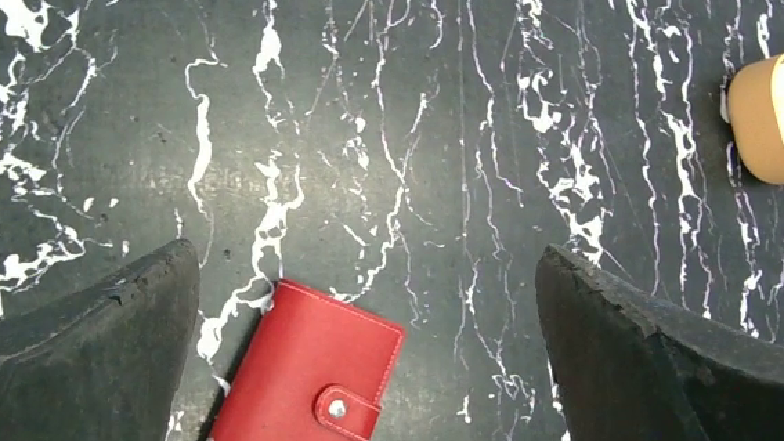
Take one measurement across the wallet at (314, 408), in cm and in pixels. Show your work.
Actual span ~ 8.0 cm
Opposite edges: (235, 375), (372, 433)
Span in pixels = sqrt((372 - 235)**2 + (433 - 375)**2) = 149 px
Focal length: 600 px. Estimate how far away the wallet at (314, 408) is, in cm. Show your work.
Distance = focal length * actual span / span in pixels = 600 * 8.0 / 149 = 32.2 cm
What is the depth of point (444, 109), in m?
0.382
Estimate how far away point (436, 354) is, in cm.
36.0
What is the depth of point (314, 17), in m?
0.355
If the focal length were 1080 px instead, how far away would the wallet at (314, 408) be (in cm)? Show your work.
Distance = focal length * actual span / span in pixels = 1080 * 8.0 / 149 = 58.0 cm
